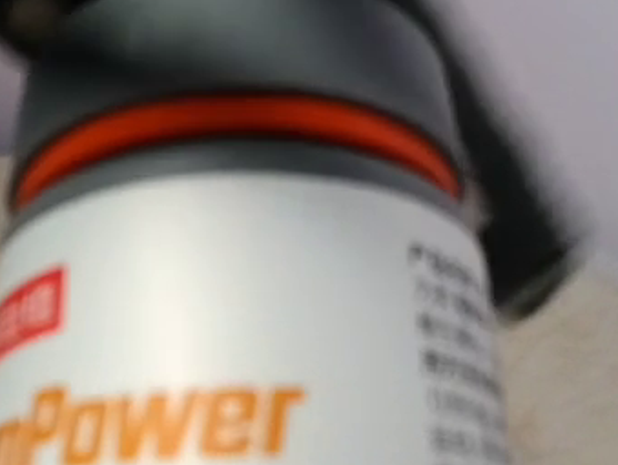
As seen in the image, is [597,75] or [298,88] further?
[597,75]

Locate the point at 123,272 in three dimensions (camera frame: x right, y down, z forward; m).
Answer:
(-0.014, 0.003, 0.071)

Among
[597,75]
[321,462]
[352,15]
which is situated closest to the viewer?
[321,462]

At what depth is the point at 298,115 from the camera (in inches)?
3.05

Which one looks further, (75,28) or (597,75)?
(597,75)

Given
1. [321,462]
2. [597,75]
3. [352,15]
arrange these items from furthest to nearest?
[597,75]
[352,15]
[321,462]

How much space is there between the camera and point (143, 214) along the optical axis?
7.3 cm

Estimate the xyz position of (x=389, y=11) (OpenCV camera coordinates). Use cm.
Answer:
(0.8, -2.2, 9.0)

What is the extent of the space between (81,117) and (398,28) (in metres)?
0.032

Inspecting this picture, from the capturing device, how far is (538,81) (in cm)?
83.7

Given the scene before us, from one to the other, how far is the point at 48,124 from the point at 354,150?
29 mm

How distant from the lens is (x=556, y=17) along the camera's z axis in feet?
2.650

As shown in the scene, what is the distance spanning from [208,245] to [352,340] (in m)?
0.013

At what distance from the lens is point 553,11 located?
0.811 metres

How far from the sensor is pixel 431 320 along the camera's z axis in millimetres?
74

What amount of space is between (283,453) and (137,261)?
0.061 ft

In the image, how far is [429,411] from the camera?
70 millimetres

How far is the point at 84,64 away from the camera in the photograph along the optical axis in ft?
0.274

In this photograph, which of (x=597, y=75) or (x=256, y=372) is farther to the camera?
(x=597, y=75)

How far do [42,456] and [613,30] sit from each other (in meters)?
0.768

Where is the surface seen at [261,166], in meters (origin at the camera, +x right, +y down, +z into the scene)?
(-0.004, -0.005, 0.074)

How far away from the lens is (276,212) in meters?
0.072

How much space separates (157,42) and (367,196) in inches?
0.92
